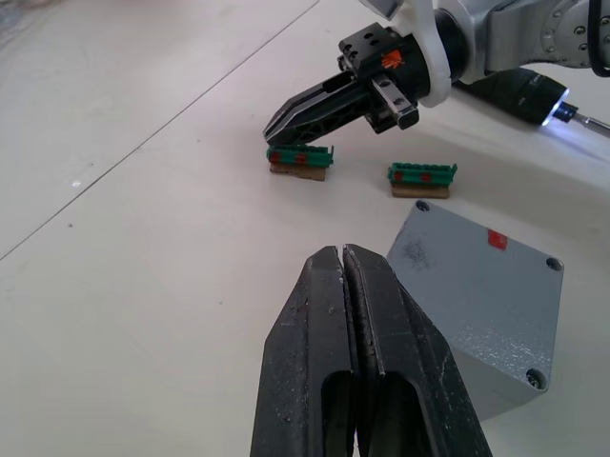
The camera depth at the black electric screwdriver @ <529, 90> is three hundred twenty-five millimetres.
The camera's distance to the lid @ <477, 276> comes out to one hundred seventy-one millimetres.
Between pixel <75, 306> and the small green bit strip @ <301, 160>, the greater distance from the camera belongs to the small green bit strip @ <301, 160>.
The range from the camera to pixel <36, 228> is two hundred thirty-two millimetres.
The distance between the lens and pixel <46, 248> is two hundred twenty-four millimetres.
